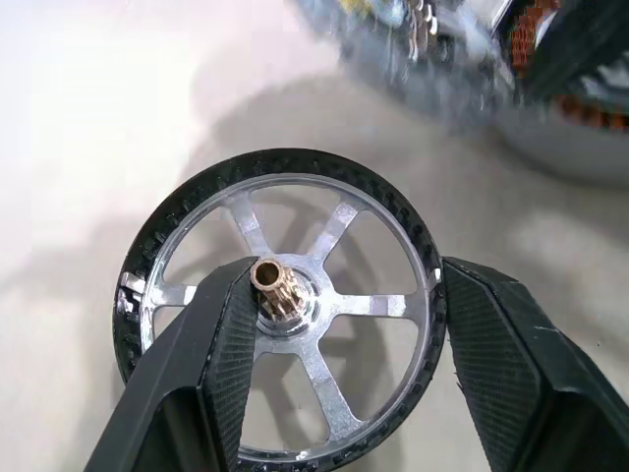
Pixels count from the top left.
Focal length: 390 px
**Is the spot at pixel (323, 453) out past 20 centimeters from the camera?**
No.

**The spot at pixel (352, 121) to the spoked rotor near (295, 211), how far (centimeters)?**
Approximately 5.1 centimeters.

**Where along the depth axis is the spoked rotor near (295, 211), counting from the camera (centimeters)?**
Approximately 15.2 centimeters.

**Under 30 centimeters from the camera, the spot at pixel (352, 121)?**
Yes.

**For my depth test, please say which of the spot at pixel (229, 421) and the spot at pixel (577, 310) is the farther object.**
The spot at pixel (577, 310).

